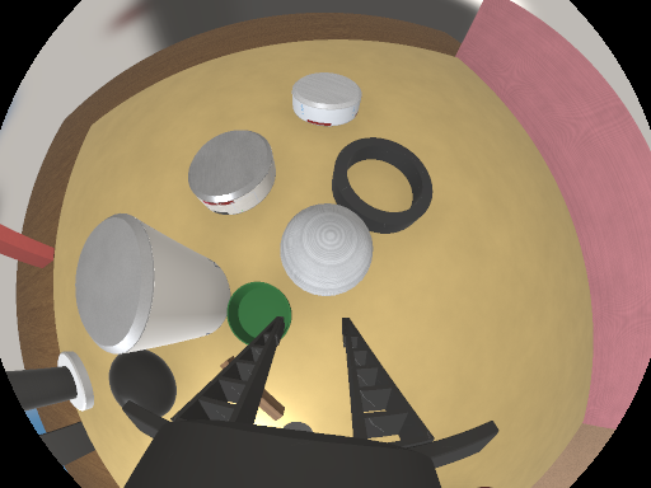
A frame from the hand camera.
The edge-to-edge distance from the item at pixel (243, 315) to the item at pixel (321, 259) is 13 millimetres.
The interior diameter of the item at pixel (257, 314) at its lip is 48 millimetres.
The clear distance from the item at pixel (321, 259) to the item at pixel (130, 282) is 53 millimetres.
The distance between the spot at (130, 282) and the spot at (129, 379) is 106 millimetres.
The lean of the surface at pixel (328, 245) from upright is 80 deg.
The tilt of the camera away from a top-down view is 16 deg.
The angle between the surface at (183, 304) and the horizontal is 90 deg.
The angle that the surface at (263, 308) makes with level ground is 0 deg.
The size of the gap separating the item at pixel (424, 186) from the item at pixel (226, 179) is 56 millimetres.
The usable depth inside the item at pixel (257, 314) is 20 millimetres.
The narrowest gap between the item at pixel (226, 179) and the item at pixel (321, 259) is 47 millimetres.
